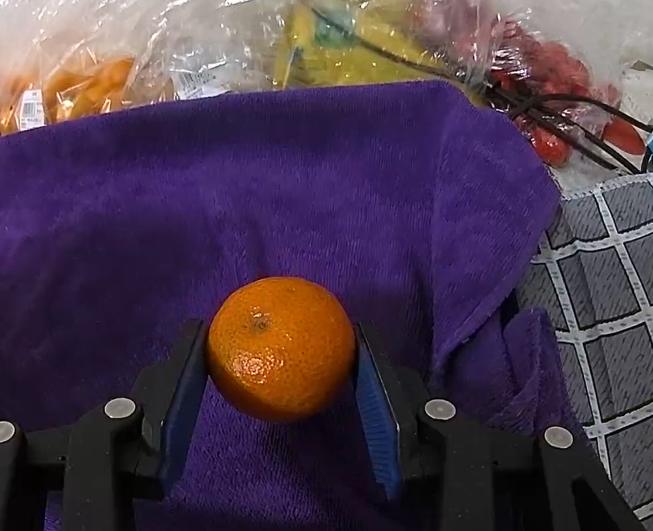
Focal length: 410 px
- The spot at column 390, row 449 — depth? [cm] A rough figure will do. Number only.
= 7
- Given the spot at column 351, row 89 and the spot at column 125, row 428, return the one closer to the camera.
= spot at column 125, row 428
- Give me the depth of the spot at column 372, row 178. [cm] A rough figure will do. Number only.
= 19
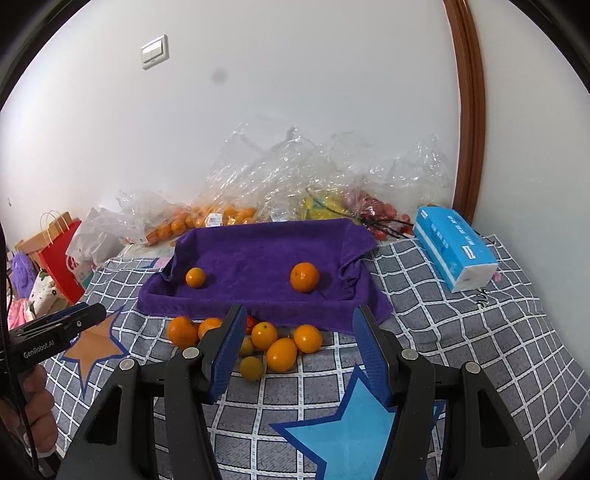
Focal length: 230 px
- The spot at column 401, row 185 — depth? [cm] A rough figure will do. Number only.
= 45
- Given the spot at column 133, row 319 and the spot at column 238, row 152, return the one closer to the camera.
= spot at column 133, row 319
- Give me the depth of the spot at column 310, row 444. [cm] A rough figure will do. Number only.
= 15
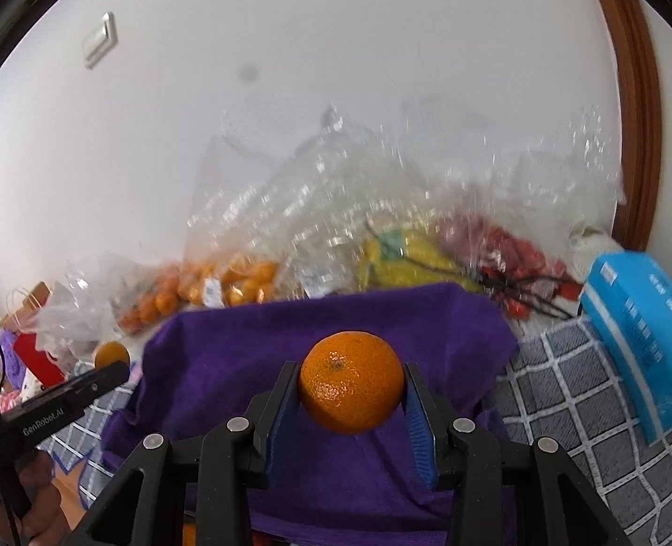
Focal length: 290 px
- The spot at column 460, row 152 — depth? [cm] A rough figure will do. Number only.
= 31
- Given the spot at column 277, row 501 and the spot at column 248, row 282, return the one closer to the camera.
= spot at column 277, row 501
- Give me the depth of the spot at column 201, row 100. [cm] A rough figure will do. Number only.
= 32
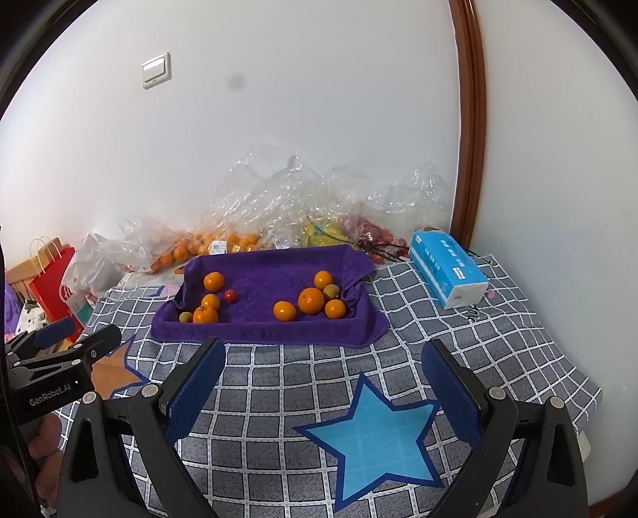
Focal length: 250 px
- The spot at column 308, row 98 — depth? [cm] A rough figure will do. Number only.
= 46
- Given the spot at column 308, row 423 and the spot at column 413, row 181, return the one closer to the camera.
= spot at column 308, row 423
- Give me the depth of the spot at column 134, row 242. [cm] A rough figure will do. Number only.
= 41
